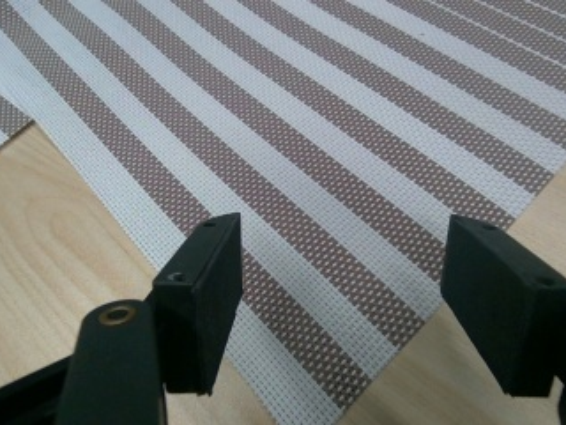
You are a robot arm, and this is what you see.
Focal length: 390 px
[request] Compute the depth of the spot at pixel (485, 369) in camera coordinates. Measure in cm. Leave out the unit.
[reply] 10.3
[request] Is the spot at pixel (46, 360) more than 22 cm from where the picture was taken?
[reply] No
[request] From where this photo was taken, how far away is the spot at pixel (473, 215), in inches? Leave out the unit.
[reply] 4.8
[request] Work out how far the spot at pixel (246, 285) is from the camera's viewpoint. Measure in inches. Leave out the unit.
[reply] 4.9
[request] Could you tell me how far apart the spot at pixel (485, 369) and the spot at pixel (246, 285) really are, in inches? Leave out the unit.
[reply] 2.9
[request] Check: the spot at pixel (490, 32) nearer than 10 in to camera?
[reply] Yes
